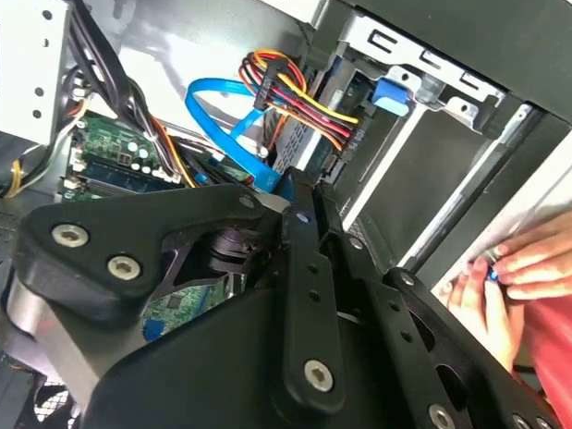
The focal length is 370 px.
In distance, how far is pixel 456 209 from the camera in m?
0.20

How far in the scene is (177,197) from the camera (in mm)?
96

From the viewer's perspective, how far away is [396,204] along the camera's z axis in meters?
0.27

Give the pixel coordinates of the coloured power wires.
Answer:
(302,98)

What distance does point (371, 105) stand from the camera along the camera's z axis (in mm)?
176

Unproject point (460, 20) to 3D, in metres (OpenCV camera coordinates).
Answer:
(0.068, -0.075, 0.142)

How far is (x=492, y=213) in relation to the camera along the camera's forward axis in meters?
0.20

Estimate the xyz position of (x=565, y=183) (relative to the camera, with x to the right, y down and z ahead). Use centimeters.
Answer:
(31.6, -3.5, 41.4)

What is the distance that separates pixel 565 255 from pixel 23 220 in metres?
0.48

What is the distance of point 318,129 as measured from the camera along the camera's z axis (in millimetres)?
179

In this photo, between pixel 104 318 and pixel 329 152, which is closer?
pixel 104 318

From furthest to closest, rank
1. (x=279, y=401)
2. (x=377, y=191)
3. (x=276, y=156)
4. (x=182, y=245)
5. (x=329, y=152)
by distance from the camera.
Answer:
(x=377, y=191)
(x=276, y=156)
(x=329, y=152)
(x=182, y=245)
(x=279, y=401)

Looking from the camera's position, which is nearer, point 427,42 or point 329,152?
point 427,42

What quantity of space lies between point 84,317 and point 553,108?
7.80 inches

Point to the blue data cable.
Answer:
[206,120]

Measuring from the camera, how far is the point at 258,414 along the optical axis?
2.33 inches

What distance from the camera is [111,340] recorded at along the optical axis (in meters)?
0.07

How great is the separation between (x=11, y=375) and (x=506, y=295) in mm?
535

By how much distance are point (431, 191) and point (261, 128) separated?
0.17 m
